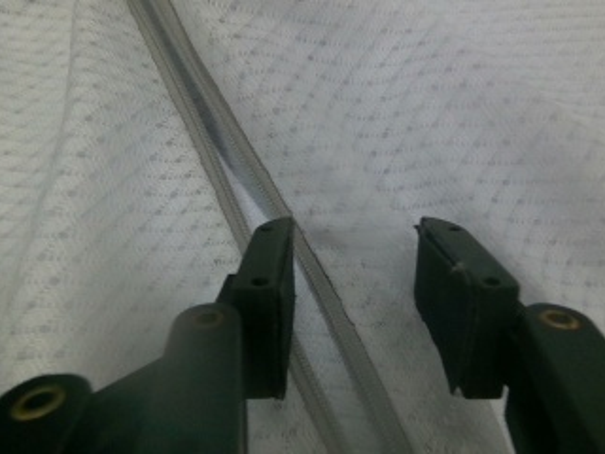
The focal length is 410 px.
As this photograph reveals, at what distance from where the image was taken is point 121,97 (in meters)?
0.134

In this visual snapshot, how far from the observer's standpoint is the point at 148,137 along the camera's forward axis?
0.423 feet

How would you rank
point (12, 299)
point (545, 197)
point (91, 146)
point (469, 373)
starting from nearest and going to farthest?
1. point (469, 373)
2. point (12, 299)
3. point (91, 146)
4. point (545, 197)

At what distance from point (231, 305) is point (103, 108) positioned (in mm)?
89

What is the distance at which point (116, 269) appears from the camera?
0.106 meters

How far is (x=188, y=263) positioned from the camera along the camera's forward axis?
117mm

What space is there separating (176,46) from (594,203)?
0.529ft

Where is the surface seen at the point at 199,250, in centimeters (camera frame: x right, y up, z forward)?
(-2.9, -0.7, 11.8)

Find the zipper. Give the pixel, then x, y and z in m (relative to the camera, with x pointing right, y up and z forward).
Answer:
(207, 123), at (-0.031, 0.034, 0.136)

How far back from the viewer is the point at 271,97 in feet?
0.451

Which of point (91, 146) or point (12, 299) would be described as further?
point (91, 146)

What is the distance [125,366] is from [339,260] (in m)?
0.062

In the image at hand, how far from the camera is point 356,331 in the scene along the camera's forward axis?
0.113m

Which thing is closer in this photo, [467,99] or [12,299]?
[12,299]

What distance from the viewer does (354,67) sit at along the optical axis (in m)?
0.146

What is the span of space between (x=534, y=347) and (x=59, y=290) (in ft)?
0.334

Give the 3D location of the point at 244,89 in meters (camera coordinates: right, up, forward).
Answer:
(-0.019, 0.046, 0.139)

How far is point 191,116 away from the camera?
13.7 centimetres
